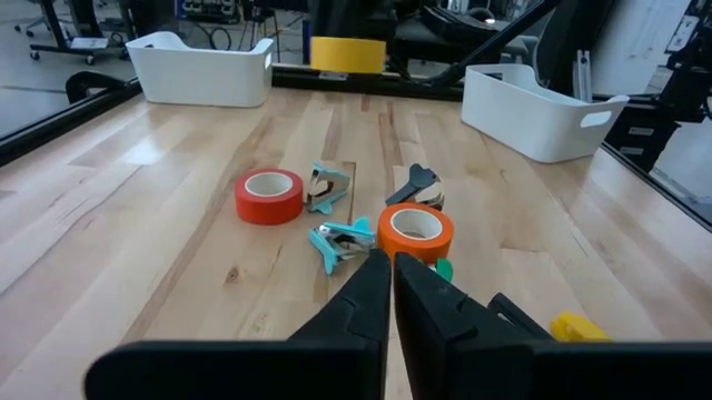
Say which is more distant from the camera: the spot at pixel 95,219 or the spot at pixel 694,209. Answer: The spot at pixel 694,209
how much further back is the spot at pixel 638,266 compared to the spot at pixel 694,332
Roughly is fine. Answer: 5 cm
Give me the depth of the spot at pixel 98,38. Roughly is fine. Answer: 296 cm
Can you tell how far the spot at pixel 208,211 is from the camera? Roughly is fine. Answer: 28 cm
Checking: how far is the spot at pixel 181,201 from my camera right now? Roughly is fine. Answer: 29 cm
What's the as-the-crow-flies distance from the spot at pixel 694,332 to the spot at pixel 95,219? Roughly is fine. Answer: 40 cm
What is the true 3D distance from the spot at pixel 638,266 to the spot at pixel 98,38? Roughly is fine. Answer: 386 cm
